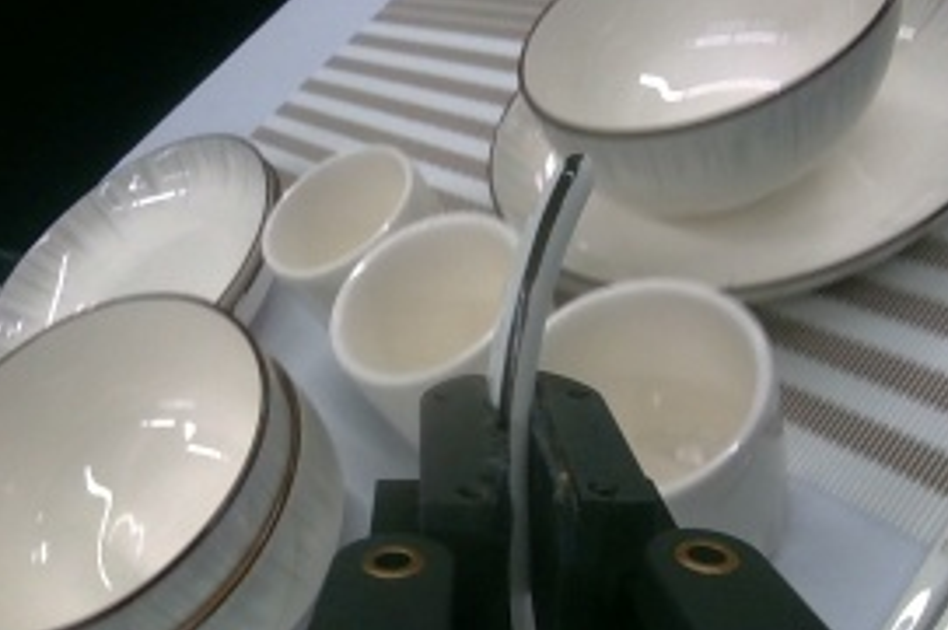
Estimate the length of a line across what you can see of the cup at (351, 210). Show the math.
Actual size ≈ 6.1 cm
Opposite edges: (281, 281), (405, 158)
Apparent size = √((405 − 281)² + (281 − 158)²) = 175 px
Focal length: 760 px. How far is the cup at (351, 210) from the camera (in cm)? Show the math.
Depth = focal length × actual size / apparent size = 760 × 6.1 / 175 = 26.5 cm
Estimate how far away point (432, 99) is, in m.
0.407
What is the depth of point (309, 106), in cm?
46.1
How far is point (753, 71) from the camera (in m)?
0.280
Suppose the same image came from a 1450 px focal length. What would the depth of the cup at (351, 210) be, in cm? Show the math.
Depth = focal length × actual size / apparent size = 1450 × 6.1 / 175 = 50.5 cm
